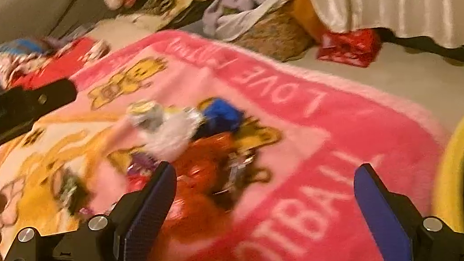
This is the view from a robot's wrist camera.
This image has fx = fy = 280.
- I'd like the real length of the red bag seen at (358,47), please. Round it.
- about 33 centimetres
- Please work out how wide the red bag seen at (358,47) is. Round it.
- about 18 centimetres
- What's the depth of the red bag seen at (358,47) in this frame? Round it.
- about 140 centimetres
